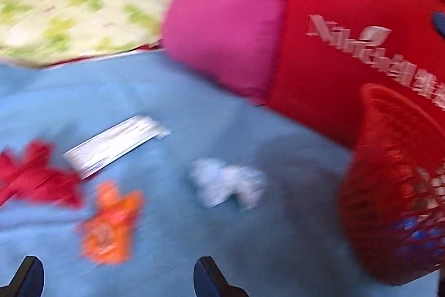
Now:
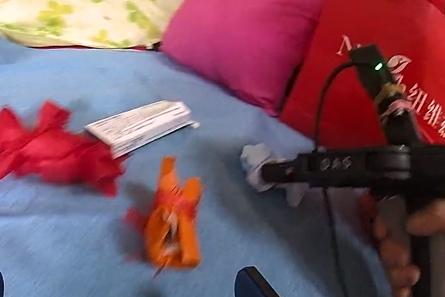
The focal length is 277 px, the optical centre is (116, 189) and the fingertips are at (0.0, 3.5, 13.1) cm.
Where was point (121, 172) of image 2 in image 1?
[88, 189]
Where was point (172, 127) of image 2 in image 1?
[136, 142]
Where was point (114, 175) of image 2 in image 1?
[82, 193]
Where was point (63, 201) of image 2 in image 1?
[46, 216]
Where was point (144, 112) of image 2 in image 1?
[112, 133]
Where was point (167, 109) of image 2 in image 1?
[131, 128]
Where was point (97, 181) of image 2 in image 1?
[66, 201]
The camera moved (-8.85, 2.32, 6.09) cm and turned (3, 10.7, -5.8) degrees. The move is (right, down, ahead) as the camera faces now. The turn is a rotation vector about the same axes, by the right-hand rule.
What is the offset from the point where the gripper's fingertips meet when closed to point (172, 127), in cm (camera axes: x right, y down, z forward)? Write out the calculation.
Match in image 1: (136, 142)
Lens distortion: small
Corrected for the turn = (136, 142) rotated by (-3, -10.7, 5.8) degrees = (88, 156)
Parallax in x = 88 - 172 = -84 px
Pixels from centre = 88 - 116 = -28 px
Depth = (focal length * move right - pixels from centre * move ahead) / parallax = (277 * (-8.85) - (-28) * 6.09) / (-84) = (-2451.45 - (-170.52)) / (-84) = -2280.93 / (-84) = 27.2 cm
Right of the camera: about 5.7 cm
Down from the camera: about -6.3 cm
From the fingertips = (right, down, depth) - fingertips = (5.7, -6.3, 27.2) - (0.0, 3.5, 13.1) = (5.7, -9.8, 14.1) cm
Between the fingers? no
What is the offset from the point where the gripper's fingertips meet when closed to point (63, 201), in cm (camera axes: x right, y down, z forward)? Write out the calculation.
Match in image 1: (46, 216)
Lens distortion: small
Corrected for the turn = (46, 216) rotated by (-3, -10.7, 5.8) degrees = (-16, 223)
Parallax in x = -16 - 63 = -79 px
Pixels from centre = -16 - 116 = -132 px
Depth = (focal length * move right - pixels from centre * move ahead) / parallax = (277 * (-8.85) - (-132) * 6.09) / (-79) = (-2451.45 - (-803.88)) / (-79) = -1647.57 / (-79) = 20.9 cm
Right of the camera = (x - centre x) * depth / focal length = (63 - 116) * 20.9 / 277 = -4.0 cm
Down from the camera = (y - centre y) * depth / focal length = (201 - 189) * 20.9 / 277 = 0.9 cm
From the fingertips = (right, down, depth) - fingertips = (-4.0, 0.9, 20.9) - (0.0, 3.5, 13.1) = (-4.0, -2.6, 7.8) cm
Between the fingers? no
